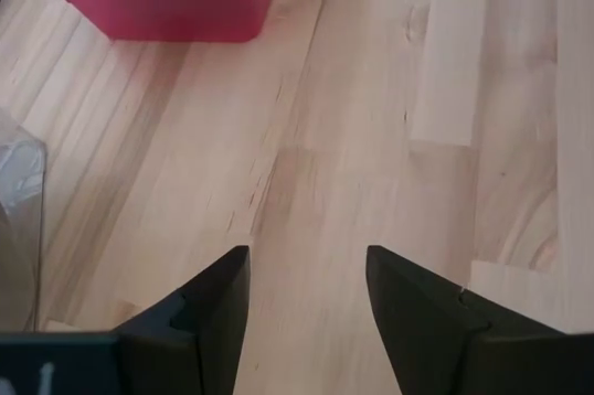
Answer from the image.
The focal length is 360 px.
Please find the distance between the red bin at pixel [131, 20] and the gripper's fingertips. Tell me briefly.
Around 31.9 centimetres, I'd say.
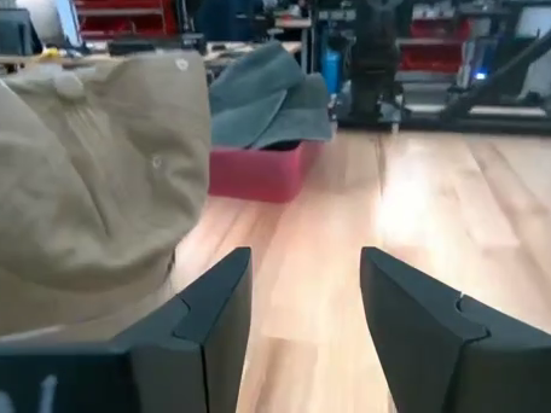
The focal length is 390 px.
Please find the distance between the tan hat and the gripper's fingertips. Tell me briefly.
Around 14.0 centimetres, I'd say.
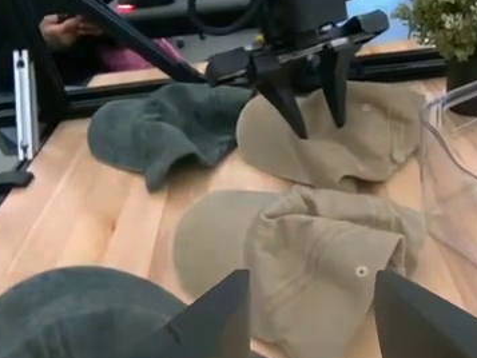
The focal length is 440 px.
Please find the distance between the grey hat at pixel [159, 131] and the gripper's fingertips. Tell me briefly.
Around 40.9 centimetres, I'd say.
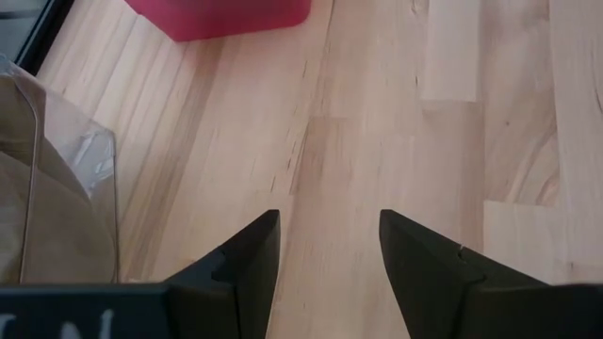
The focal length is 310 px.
Please find the distance between the red bin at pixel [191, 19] and the gripper's fingertips. Tell me briefly.
Around 30.6 centimetres, I'd say.
